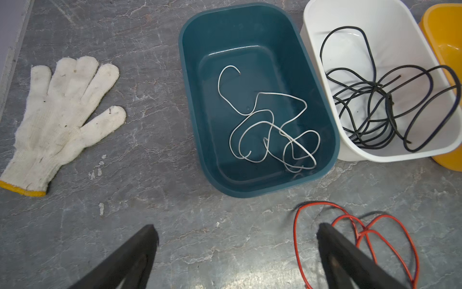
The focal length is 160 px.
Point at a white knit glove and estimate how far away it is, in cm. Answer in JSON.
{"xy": [52, 135], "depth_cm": 23.8}
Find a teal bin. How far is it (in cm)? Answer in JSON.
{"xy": [247, 36], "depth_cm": 27.4}
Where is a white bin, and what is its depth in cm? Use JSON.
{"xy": [398, 43], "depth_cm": 25.5}
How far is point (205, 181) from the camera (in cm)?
23.5
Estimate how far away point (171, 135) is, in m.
0.252
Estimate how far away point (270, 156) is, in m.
0.242
